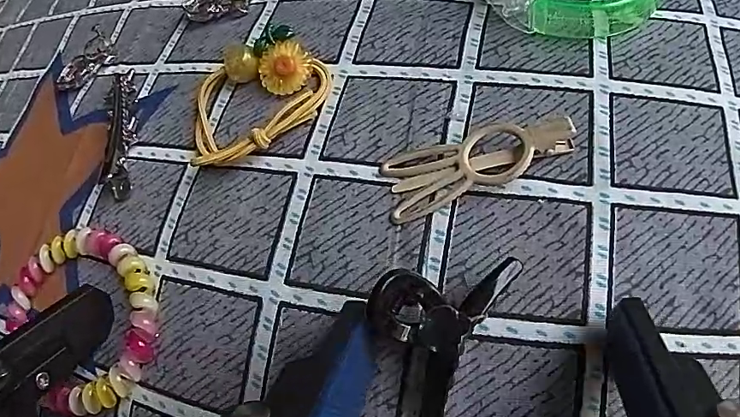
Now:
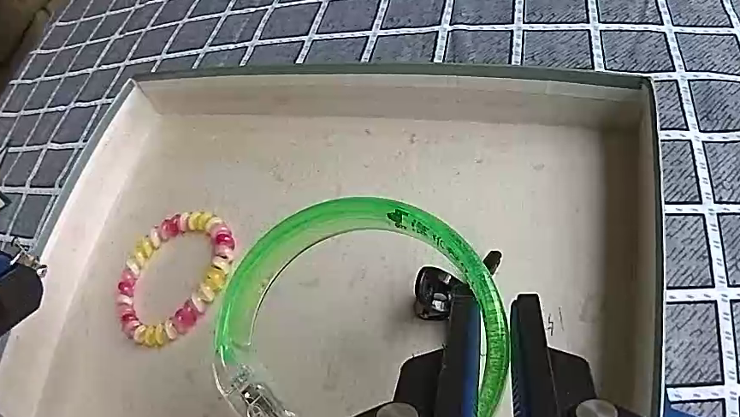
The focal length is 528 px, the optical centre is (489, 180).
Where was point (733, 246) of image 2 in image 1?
out of view
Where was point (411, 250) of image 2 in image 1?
out of view
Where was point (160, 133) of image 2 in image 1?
out of view
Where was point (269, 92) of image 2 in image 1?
out of view
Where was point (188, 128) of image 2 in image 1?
out of view
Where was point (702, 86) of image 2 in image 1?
out of view
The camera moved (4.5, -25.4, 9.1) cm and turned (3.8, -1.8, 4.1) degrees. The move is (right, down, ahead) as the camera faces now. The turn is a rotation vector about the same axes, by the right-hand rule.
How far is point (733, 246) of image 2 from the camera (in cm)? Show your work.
Match in image 1: out of view, so can't triangulate
Depth by eye ~ 20.0 cm
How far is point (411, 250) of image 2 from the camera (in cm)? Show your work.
Match in image 1: out of view, so can't triangulate
Depth by eye ~ 21.0 cm
